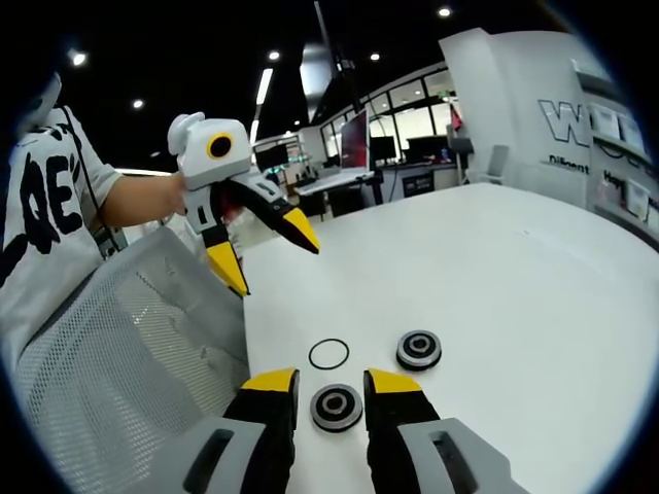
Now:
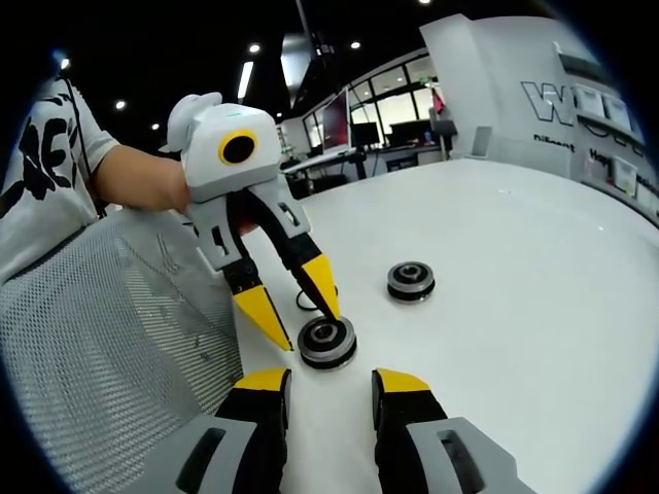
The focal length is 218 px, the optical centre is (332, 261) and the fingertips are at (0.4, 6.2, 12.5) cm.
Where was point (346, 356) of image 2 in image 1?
[353, 423]
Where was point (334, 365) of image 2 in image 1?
[341, 430]
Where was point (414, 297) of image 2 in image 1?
[421, 369]
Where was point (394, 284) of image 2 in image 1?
[404, 357]
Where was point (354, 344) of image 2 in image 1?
[361, 413]
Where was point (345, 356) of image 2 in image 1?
[352, 424]
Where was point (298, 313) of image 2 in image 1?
[311, 372]
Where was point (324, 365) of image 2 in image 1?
[334, 430]
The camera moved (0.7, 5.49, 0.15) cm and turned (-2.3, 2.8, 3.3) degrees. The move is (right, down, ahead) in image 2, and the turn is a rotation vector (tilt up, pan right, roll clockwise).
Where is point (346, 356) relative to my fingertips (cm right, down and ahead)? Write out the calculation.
Same point in image 1: (353, 423)
Lens distortion: too large to triangulate
Depth by eye ~ 13.8 cm
Right of the camera ~ 1.0 cm
Down from the camera ~ 6.4 cm
From the fingertips = (right, down, depth) - fingertips = (1.0, 6.4, 13.8) - (0.4, 6.2, 12.5) = (0.6, 0.2, 1.3) cm
Is that point where the fingertips would close? maybe
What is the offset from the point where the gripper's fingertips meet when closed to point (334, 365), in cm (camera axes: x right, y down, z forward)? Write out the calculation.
Same point in image 1: (341, 430)
Lens distortion: too large to triangulate
Depth by eye ~ 13.6 cm
Right of the camera ~ 0.1 cm
Down from the camera ~ 7.1 cm
From the fingertips = (right, down, depth) - fingertips = (0.1, 7.1, 13.6) - (0.4, 6.2, 12.5) = (-0.3, 0.9, 1.1) cm
Is that point where the fingertips would close? maybe
